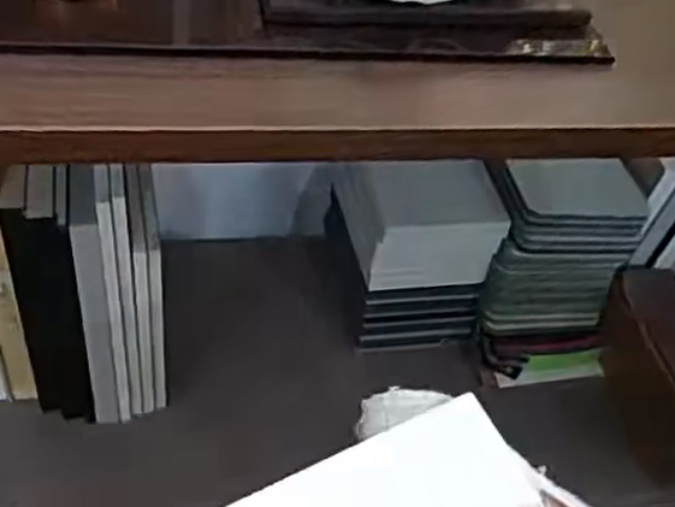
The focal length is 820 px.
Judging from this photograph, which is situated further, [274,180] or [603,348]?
[274,180]

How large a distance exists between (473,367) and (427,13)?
382 mm

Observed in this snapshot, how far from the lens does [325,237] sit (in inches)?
30.51

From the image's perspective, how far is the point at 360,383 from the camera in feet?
2.526

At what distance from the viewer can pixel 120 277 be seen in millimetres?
516

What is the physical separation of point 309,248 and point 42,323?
0.293 meters

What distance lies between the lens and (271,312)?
770 mm

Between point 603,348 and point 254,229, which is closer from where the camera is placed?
point 603,348

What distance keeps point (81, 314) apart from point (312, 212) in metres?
0.299

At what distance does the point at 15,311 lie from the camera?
54.2cm

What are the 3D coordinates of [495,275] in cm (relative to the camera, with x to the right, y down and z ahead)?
(12.6, 1.7, 66.3)

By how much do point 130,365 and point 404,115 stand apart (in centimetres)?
32.7

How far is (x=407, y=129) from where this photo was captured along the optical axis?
0.340m

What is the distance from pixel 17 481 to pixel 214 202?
0.990 ft

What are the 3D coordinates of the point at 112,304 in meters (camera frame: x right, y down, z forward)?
(-0.148, 0.033, 0.530)

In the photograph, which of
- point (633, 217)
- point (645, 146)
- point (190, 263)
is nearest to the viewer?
point (645, 146)

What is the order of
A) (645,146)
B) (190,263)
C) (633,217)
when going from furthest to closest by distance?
(190,263), (633,217), (645,146)

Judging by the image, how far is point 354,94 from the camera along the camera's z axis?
1.131ft

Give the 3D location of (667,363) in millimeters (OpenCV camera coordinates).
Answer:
(247, 82, 630)

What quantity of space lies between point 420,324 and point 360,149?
367mm

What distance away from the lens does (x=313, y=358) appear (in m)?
0.776

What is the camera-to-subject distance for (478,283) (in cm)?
67.2

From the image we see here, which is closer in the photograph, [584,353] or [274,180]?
[584,353]
